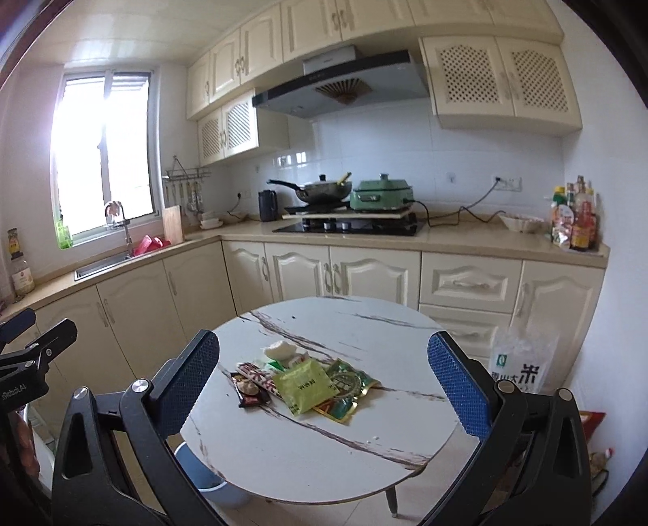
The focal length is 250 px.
Input: For the crumpled white tissue at (280,349) and the green foil packet at (346,391), whose distance to the camera is larger?
Output: In this photo, of the crumpled white tissue at (280,349) and the green foil packet at (346,391), the more distant one is the crumpled white tissue.
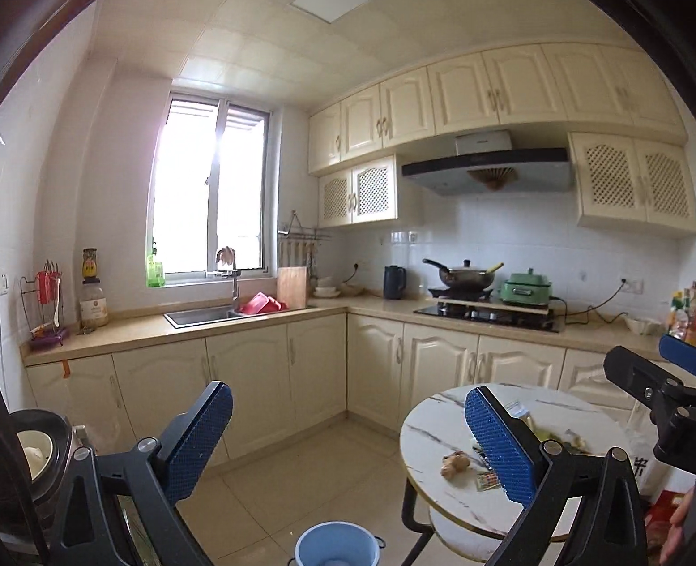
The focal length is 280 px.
Input: For the ginger at (454,464) and the spot at (188,321), whose distance to the camera is larger?
Output: In this photo, of the ginger at (454,464) and the spot at (188,321), the more distant one is the spot at (188,321).
